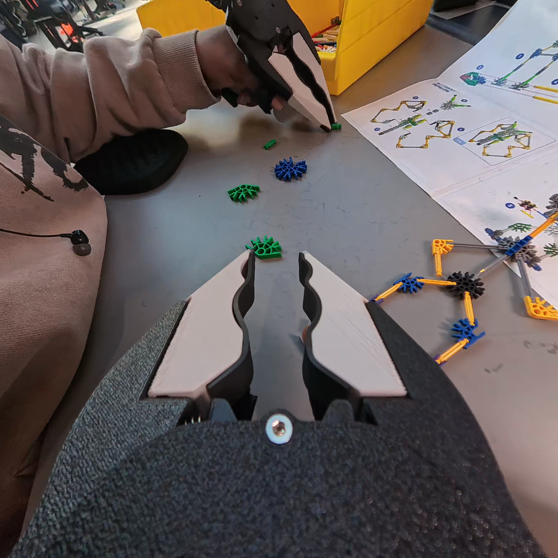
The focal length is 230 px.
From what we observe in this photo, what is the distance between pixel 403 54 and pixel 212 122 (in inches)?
12.83

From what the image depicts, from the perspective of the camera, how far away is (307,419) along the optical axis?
0.494 feet

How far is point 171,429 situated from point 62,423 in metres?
0.197

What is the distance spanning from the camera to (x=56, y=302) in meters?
0.173

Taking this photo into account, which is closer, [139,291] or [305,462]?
[305,462]

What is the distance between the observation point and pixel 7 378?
0.142 meters

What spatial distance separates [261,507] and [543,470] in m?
0.171

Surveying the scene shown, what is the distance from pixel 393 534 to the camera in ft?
0.127

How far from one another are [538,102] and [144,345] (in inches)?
16.56

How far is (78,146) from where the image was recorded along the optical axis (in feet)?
1.046

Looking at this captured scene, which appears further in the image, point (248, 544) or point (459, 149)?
point (459, 149)

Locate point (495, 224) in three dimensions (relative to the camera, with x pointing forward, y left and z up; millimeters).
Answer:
(196, -181, 46)

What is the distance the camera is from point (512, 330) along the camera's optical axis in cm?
15.5

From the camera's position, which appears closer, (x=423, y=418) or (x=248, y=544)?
(x=248, y=544)

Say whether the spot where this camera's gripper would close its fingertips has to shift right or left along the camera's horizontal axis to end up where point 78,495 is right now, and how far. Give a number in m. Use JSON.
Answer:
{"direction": "left", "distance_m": 0.039}

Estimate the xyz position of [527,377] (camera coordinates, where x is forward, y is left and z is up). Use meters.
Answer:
(0.141, -0.150, -0.059)

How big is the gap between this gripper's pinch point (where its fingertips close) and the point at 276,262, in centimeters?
6.4

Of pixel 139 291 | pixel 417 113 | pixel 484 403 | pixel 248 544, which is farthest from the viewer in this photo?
pixel 417 113

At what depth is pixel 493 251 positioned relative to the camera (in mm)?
185

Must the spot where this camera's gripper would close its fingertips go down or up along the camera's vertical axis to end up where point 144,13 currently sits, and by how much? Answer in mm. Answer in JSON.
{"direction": "up", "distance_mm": 483}

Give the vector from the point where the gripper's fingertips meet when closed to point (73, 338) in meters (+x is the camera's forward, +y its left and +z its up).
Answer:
(0.027, 0.157, -0.060)

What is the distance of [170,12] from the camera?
0.464m

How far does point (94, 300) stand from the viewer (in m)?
0.213

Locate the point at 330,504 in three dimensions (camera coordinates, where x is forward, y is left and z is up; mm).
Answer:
(41, -9, -40)

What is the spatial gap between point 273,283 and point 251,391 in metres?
0.087

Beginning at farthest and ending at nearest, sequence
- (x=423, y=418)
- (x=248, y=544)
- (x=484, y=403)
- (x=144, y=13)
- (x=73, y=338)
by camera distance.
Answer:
(x=144, y=13) > (x=73, y=338) > (x=484, y=403) > (x=423, y=418) > (x=248, y=544)

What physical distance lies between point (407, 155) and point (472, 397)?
23.8cm
